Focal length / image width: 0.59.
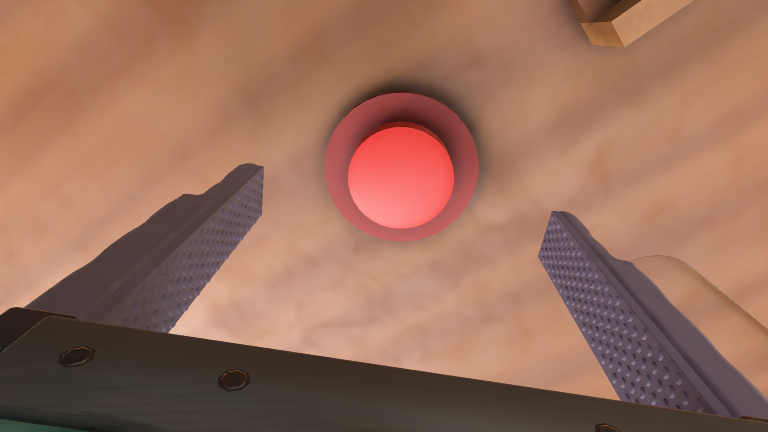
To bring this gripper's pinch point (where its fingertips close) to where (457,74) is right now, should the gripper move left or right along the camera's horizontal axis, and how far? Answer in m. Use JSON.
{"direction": "right", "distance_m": 0.027}

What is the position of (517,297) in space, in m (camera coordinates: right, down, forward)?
(0.080, 0.049, 0.274)

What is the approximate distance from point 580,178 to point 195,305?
0.786ft

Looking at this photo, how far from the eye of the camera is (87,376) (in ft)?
0.22

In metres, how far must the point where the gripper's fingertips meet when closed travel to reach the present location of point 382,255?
0.07

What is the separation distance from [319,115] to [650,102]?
6.59 inches

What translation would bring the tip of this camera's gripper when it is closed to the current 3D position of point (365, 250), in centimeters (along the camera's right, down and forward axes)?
(-2.0, 2.2, 5.9)

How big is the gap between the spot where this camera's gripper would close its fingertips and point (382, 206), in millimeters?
23

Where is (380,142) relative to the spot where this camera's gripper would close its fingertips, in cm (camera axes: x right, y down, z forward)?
(-1.1, -3.3, 0.8)

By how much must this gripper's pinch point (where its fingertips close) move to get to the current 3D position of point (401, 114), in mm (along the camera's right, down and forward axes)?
(-1, -49, 19)

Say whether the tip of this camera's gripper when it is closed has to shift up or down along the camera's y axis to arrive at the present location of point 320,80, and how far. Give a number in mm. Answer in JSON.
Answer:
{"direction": "up", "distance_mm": 67}

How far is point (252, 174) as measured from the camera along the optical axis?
19.0cm

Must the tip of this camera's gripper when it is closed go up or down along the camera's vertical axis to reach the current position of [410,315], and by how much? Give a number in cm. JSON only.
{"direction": "down", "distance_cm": 6.3}

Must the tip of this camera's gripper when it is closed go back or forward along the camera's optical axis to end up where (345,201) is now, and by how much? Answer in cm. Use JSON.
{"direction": "forward", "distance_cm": 3.7}

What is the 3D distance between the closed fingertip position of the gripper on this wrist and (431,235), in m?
0.05

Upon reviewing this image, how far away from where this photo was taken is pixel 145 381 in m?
0.07

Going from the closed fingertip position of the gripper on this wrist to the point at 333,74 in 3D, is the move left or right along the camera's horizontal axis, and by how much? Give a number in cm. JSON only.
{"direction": "left", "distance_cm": 3.5}

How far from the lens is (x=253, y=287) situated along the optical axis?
0.28m

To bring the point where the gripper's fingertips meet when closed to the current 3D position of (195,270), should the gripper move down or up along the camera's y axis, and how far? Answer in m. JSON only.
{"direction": "down", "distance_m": 0.018}

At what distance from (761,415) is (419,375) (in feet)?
0.25
